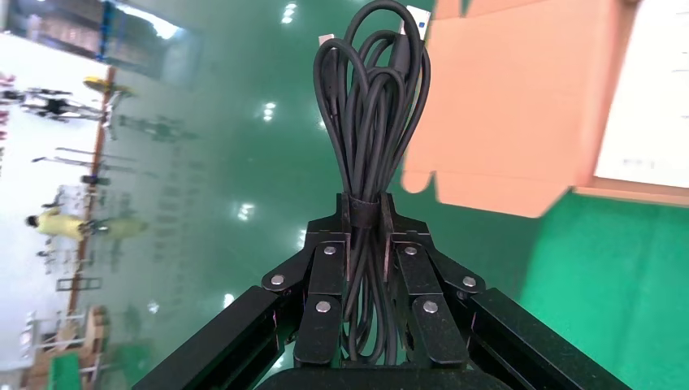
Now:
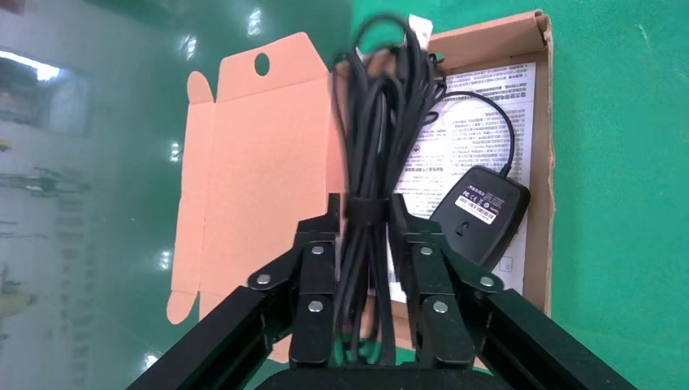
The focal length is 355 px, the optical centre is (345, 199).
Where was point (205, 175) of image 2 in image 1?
[440, 79]
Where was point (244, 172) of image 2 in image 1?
[491, 74]
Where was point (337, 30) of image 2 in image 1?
out of view
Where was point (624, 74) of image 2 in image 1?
out of view
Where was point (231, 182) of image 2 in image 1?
[473, 83]
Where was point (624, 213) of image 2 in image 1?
out of view
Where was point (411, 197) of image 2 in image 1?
[679, 89]
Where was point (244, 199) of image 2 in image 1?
[488, 96]
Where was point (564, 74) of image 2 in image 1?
out of view
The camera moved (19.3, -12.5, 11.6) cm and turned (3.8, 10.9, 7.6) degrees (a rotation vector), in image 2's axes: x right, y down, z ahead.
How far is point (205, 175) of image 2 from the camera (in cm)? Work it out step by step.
Same point in image 1: (440, 79)
Lens distortion: small
Without the rotation = (440, 79) rotated by (-3.8, -10.9, -7.6) degrees = (355, 101)
Disparity in x = 355 - 205 = 150 px
Pixels from centre = 355 - 345 = 10 px
Depth = (focal length * move right - pixels from centre * move ahead) / disparity = (355 * 19.3 - 10 * 11.6) / 150 = (6851.5 - 116) / 150 = 6735.5 / 150 = 44.9 cm
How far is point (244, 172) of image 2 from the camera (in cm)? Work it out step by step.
Same point in image 1: (491, 74)
Lens distortion: small
Without the rotation = (491, 74) rotated by (-3.8, -10.9, -7.6) degrees = (400, 93)
Disparity in x = 400 - 244 = 156 px
Pixels from centre = 400 - 345 = 55 px
Depth = (focal length * move right - pixels from centre * move ahead) / disparity = (355 * 19.3 - 55 * 11.6) / 156 = (6851.5 - 638) / 156 = 6213.5 / 156 = 39.8 cm
